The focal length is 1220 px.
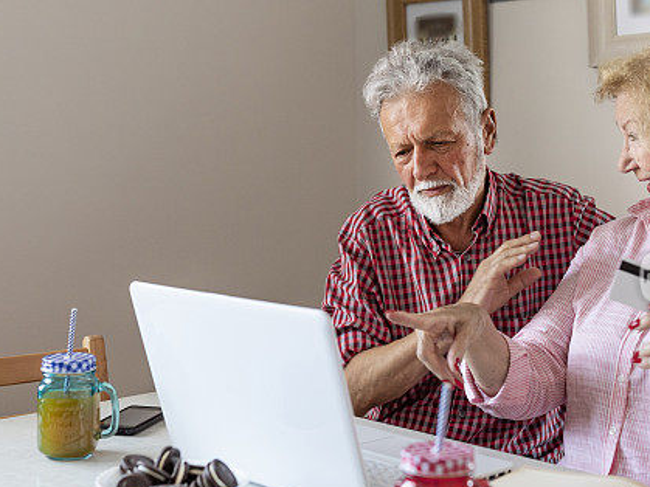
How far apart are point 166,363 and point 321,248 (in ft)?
5.28

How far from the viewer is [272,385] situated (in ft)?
4.46

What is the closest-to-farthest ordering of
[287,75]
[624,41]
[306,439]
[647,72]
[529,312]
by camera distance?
[306,439] → [647,72] → [529,312] → [624,41] → [287,75]

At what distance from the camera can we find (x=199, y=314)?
1.43m

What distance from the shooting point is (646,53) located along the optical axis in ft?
5.97

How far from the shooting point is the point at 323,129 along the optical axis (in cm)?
314

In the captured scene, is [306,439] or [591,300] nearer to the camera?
[306,439]

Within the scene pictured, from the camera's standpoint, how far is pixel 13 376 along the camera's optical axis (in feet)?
6.98

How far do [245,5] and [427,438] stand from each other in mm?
1499

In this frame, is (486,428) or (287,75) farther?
(287,75)

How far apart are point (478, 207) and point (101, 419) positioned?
0.80 m

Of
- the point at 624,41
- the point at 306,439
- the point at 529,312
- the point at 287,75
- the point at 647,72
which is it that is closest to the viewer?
the point at 306,439

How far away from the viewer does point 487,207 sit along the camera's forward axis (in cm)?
219

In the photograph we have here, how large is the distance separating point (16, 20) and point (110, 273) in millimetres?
577

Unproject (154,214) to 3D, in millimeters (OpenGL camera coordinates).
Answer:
(-389, 65, -2796)

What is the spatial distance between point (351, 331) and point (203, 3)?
3.48ft

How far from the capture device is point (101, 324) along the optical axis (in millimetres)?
2712

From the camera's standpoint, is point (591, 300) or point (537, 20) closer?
point (591, 300)

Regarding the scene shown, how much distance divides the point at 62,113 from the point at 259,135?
1.78 ft

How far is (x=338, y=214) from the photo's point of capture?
3.17 meters

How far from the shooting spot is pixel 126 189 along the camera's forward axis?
9.00 feet

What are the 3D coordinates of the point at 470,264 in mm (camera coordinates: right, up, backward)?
(262, -38, -2180)

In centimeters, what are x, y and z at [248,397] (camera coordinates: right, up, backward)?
(-9, -18, -141)
